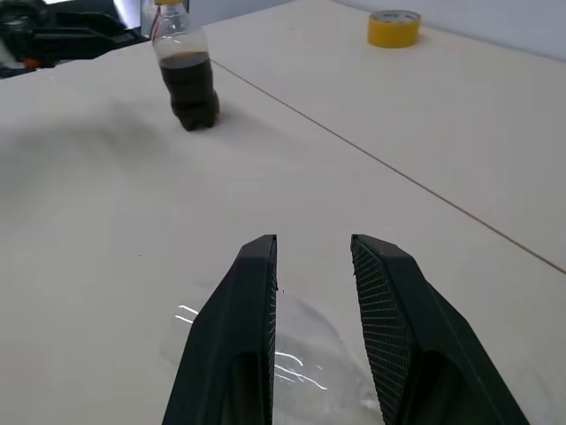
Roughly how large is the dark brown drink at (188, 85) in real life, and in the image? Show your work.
Real span ≈ 8.4 cm
Edge pixels: (182, 53), (197, 126)
Span in the image = √((197 − 182)² + (126 − 53)²) = 75 px
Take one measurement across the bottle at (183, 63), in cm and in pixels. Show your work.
Real span ≈ 5.5 cm
Edge pixels: (161, 68), (209, 58)
Span in the image = √((209 − 161)² + (68 − 58)²) = 49 px
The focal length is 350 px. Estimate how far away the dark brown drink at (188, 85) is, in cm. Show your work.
Distance = focal length × real span / span in the image = 350 × 8.4 / 75 = 39.2 cm
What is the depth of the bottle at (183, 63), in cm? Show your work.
Distance = focal length × real span / span in the image = 350 × 5.5 / 49 = 39.3 cm
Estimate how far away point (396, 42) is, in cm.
57.5
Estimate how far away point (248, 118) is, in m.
0.445
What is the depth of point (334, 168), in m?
0.360
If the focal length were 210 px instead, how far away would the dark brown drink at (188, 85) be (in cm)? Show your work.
Distance = focal length × real span / span in the image = 210 × 8.4 / 75 = 23.5 cm
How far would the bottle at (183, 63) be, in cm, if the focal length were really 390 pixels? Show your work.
Distance = focal length × real span / span in the image = 390 × 5.5 / 49 = 43.8 cm
